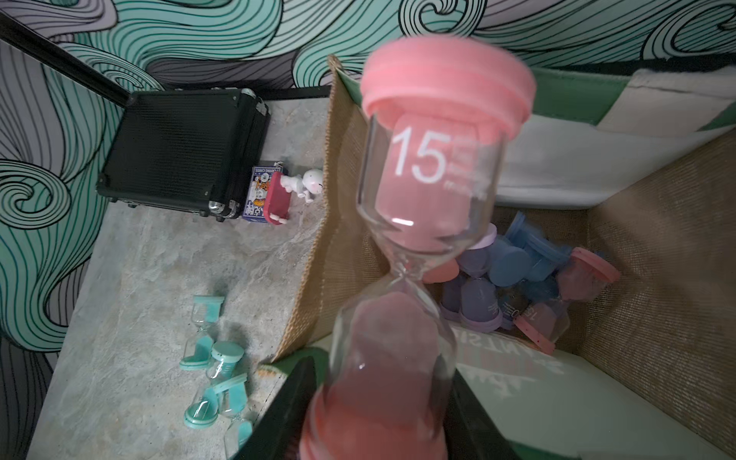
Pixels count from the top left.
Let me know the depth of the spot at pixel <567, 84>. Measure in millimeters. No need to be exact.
Depth: 124 millimeters.

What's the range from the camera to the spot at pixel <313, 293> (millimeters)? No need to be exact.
I'd estimate 157 millimeters.

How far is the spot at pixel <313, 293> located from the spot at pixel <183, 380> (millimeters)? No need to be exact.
Around 418 millimeters, point to point.

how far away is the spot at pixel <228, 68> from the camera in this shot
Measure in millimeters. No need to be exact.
That's 499 millimeters.

